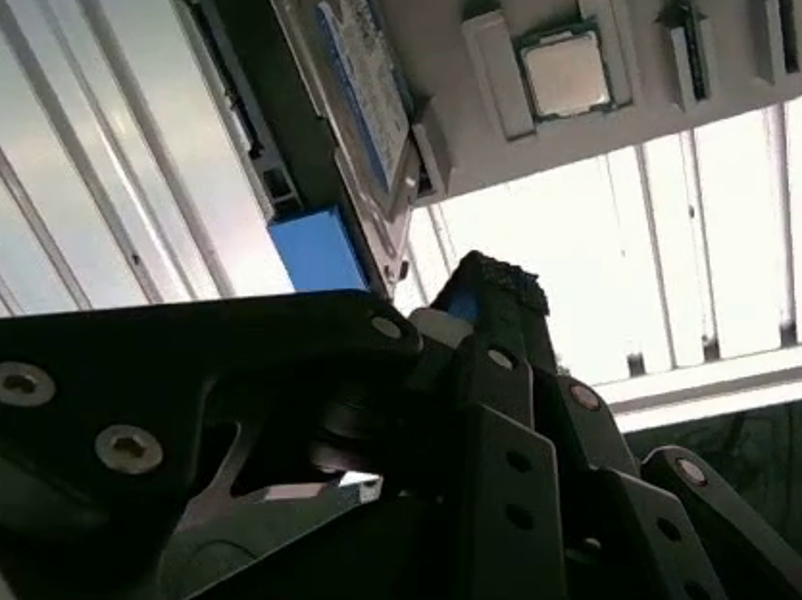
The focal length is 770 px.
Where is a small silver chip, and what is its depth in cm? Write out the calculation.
Location: (566, 72)
Edges: (556, 36), (576, 114)
Size in the image = sqrt((576 - 556)**2 + (114 - 36)**2) = 81 px
Physical size ~ 3.3 cm
Distance from the camera = focal length * physical size / size in the image = 770 * 3.3 / 81 = 31.4 cm
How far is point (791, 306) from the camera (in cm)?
39.5
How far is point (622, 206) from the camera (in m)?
0.367
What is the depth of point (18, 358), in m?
0.076
